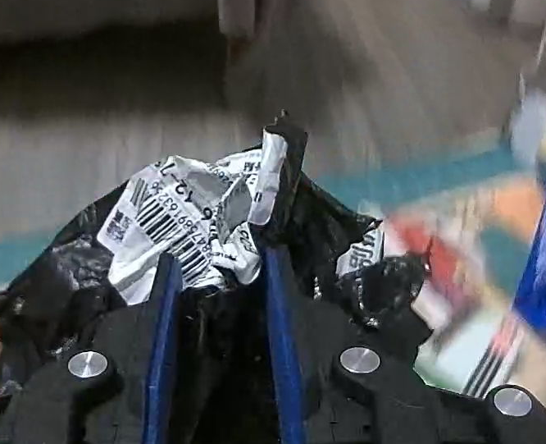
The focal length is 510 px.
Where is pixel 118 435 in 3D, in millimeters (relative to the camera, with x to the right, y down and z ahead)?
(-22, 33, 68)

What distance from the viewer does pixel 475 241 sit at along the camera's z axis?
0.375m

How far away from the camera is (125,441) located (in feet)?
0.221

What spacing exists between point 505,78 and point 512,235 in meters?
0.676

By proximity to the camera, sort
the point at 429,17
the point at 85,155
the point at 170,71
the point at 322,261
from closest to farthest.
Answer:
the point at 322,261 < the point at 85,155 < the point at 170,71 < the point at 429,17

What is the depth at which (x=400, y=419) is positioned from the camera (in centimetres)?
6.9

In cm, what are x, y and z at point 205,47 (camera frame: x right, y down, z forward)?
(-12.7, -33.1, 91.4)

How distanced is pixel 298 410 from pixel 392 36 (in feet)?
3.358

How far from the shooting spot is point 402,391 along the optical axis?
0.075m

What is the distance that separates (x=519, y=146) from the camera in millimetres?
770

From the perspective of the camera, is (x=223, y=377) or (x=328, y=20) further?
(x=328, y=20)

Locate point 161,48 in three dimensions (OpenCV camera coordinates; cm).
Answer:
(-21.1, -32.9, 90.5)

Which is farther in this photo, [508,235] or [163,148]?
[163,148]

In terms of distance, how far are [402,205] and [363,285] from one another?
25.9 cm

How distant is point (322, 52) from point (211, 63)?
0.709 feet

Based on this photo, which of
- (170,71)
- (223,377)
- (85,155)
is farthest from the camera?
(170,71)

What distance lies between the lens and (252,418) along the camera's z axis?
12.7cm

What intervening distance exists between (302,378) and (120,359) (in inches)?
1.22

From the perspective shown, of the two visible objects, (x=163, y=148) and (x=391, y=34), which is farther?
(x=391, y=34)

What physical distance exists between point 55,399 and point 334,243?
97mm

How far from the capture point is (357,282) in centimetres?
14.3

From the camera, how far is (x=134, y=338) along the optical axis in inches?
3.46

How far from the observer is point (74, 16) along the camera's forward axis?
68.4 cm
